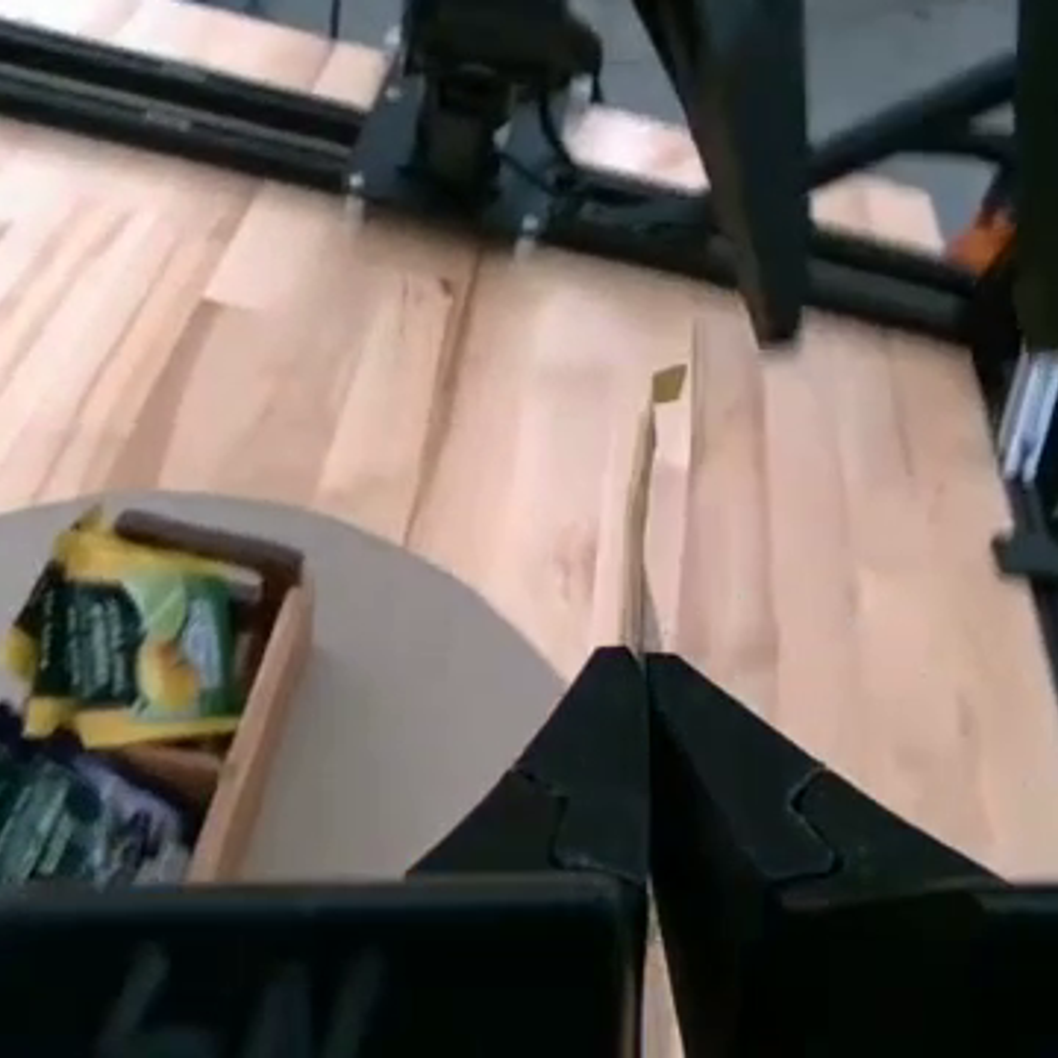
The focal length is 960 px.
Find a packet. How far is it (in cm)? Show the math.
Position in the image: (145, 645)
Edge pixels: (19, 624), (242, 661)
Size in the image = √((242 − 19)² + (661 − 624)²) = 226 px
Physical size ≈ 7.7 cm
Depth = focal length × physical size ÷ size in the image = 960 × 7.7 ÷ 226 = 32.7 cm
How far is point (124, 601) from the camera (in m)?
0.320
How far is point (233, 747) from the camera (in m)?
0.322
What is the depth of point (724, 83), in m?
0.121
